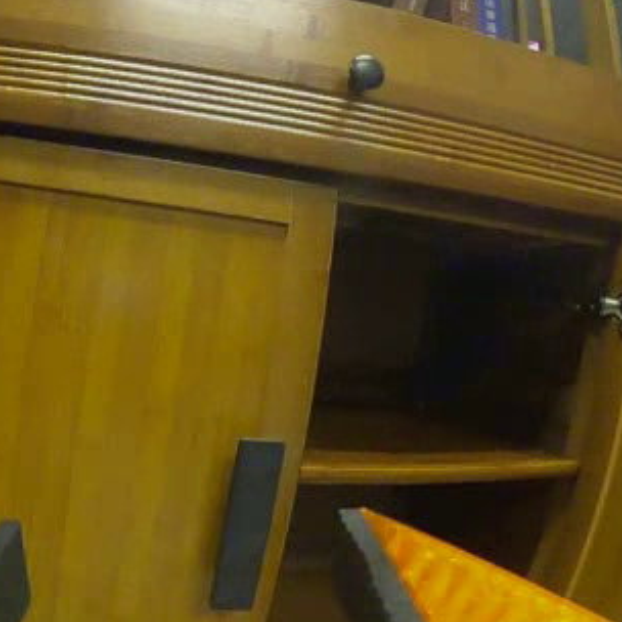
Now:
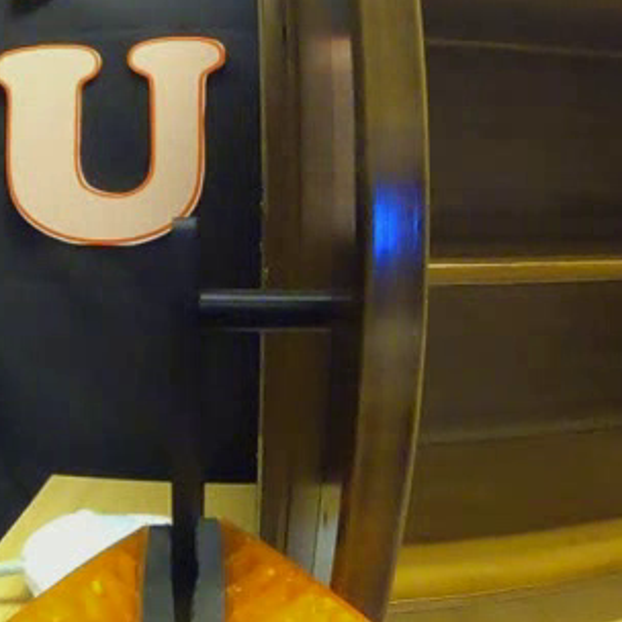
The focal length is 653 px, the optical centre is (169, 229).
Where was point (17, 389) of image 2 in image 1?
out of view
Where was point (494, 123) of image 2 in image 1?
hidden
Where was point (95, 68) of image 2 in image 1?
out of view
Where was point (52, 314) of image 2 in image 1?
out of view
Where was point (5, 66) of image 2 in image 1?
out of view
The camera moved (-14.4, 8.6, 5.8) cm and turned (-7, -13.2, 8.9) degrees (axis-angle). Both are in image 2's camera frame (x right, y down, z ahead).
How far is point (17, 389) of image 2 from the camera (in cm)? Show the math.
In image 1: out of view, so can't triangulate
Depth by eye ≈ 97.6 cm
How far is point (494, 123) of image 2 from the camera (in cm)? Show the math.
In image 1: hidden, so can't triangulate
Depth by eye ≈ 65.7 cm
